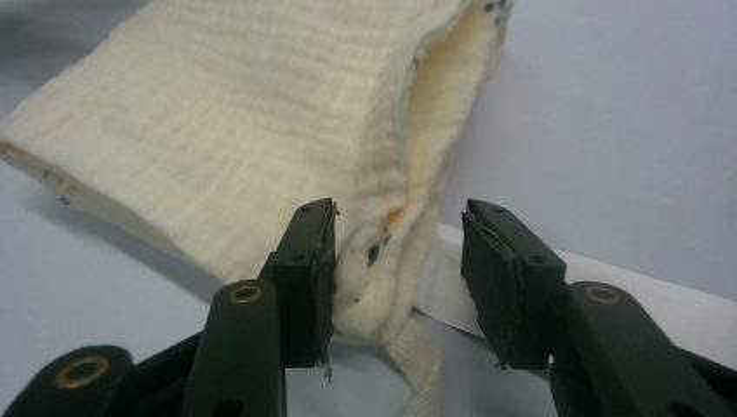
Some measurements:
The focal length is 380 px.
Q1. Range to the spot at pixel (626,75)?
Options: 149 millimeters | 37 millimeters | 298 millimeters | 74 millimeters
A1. 149 millimeters

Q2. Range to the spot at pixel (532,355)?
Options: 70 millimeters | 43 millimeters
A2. 70 millimeters

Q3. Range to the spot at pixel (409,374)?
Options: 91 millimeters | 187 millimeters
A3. 91 millimeters

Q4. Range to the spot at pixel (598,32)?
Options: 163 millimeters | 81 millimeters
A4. 163 millimeters

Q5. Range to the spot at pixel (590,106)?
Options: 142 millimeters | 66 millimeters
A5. 142 millimeters

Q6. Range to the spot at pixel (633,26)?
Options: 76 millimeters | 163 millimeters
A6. 163 millimeters

